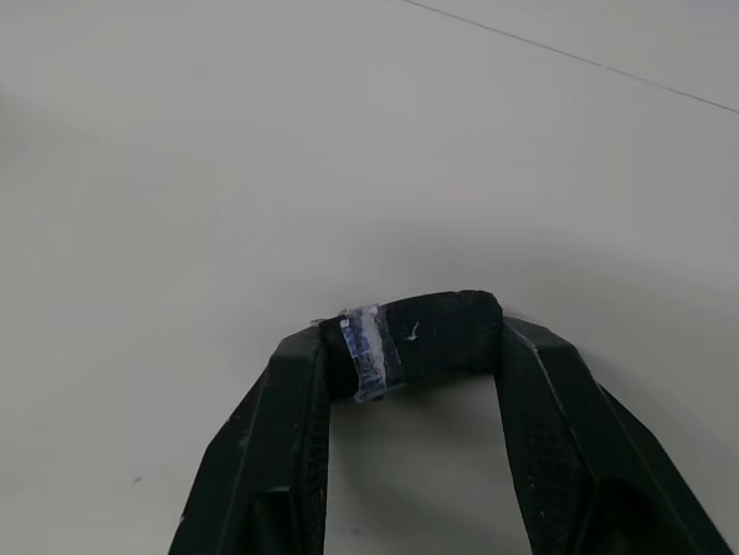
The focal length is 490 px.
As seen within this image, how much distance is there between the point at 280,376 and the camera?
0.07 metres

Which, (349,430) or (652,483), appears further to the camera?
(349,430)

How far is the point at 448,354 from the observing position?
0.09 meters

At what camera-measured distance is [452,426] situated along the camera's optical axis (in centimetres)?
10.0

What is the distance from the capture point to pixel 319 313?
4.31 inches

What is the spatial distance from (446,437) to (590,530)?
0.130 feet

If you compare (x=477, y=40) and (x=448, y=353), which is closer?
(x=448, y=353)

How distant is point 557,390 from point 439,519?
0.04 meters

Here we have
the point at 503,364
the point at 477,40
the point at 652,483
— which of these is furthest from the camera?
the point at 477,40

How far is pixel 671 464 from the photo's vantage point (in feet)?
0.20

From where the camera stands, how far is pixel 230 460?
6.3 cm

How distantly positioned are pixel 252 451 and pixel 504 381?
4.7 cm

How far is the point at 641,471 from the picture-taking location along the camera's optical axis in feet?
0.20

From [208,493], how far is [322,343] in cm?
3.3

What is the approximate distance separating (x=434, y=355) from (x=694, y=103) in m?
0.11

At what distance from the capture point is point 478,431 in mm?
99

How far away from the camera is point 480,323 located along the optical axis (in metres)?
0.09

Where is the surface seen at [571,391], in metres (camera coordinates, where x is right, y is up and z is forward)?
(0.028, -0.016, 0.068)

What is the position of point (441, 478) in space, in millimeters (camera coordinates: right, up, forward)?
(14, -39, 95)

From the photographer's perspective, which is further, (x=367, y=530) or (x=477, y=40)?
(x=477, y=40)

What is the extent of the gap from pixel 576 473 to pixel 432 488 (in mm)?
39

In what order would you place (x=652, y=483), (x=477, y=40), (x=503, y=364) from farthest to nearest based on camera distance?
1. (x=477, y=40)
2. (x=503, y=364)
3. (x=652, y=483)

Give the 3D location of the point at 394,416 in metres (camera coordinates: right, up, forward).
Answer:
(0.005, -0.029, 0.101)
